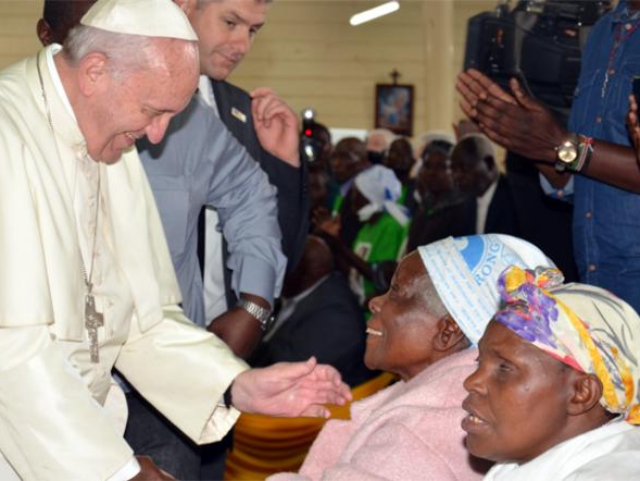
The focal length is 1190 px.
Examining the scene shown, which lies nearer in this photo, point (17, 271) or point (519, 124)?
point (17, 271)

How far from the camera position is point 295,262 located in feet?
14.7

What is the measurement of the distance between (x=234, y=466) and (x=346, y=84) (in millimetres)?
11368

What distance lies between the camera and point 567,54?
14.1 ft

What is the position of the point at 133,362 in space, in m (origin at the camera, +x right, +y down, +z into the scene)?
(-0.53, 0.34, 3.33)

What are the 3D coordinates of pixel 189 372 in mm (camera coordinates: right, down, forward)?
(-367, 372, 3341)

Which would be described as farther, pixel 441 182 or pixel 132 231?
pixel 441 182

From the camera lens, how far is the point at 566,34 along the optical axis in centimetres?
432

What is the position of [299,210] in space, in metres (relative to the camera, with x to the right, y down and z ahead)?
(-0.08, -0.11, 4.39)

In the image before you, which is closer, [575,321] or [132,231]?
[575,321]

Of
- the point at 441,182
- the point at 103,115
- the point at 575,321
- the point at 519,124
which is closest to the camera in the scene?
the point at 575,321

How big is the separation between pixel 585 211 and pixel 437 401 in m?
1.14

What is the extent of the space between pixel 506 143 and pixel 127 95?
143 cm

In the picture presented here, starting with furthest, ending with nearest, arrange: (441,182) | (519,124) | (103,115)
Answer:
(441,182)
(519,124)
(103,115)

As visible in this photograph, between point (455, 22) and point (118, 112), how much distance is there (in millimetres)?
12718

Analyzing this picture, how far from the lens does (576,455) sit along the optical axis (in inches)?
93.2

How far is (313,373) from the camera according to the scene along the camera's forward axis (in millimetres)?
3299

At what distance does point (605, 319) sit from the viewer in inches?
93.1

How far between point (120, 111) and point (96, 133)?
0.12 meters

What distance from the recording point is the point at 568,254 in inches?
175

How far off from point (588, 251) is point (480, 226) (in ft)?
10.2

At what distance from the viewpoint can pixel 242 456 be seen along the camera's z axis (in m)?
4.86

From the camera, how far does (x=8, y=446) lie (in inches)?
108
